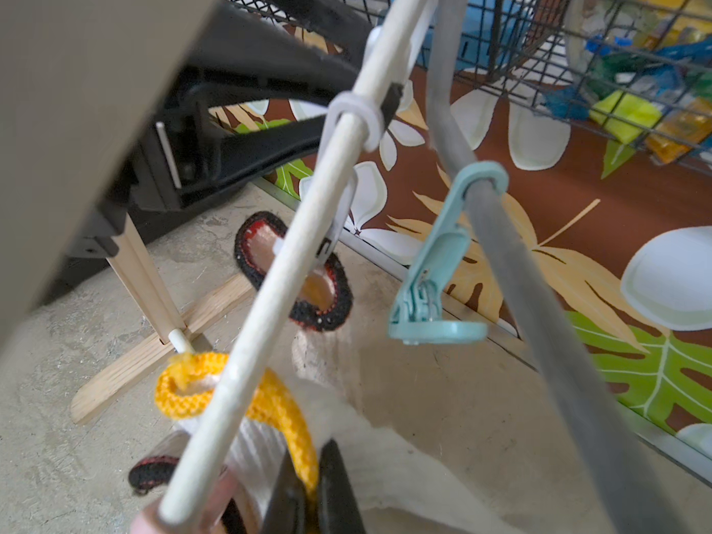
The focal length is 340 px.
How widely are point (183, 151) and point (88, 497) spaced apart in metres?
0.326

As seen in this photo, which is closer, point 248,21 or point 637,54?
point 248,21

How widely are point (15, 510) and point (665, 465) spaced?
56.6 centimetres

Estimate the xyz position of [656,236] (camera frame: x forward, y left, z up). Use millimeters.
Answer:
(297, -226, 22)

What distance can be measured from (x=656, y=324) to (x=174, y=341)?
17.81 inches

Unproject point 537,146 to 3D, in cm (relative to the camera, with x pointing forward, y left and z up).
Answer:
(30.8, -14.6, 9.3)

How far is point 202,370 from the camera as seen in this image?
3.23 inches

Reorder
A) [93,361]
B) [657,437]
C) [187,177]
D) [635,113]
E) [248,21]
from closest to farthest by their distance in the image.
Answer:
[248,21] < [187,177] < [635,113] < [93,361] < [657,437]

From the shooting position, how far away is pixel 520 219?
0.352 m

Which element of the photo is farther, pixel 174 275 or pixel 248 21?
pixel 174 275

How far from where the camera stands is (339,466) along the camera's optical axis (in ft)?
0.268

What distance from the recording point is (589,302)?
36.0 centimetres

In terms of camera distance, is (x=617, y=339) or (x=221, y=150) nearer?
(x=221, y=150)

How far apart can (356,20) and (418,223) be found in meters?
0.325

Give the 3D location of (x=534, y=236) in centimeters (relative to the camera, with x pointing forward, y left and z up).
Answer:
(35.4, -16.5, 2.8)

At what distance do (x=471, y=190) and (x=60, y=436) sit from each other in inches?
15.76

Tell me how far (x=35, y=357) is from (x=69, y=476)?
0.444 ft

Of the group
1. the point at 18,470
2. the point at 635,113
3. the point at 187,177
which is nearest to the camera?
the point at 187,177

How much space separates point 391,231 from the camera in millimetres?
466

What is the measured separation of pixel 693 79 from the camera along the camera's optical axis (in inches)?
5.39

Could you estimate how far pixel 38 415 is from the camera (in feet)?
0.974

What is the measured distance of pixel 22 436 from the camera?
0.284 m

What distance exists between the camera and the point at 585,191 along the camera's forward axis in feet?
1.008
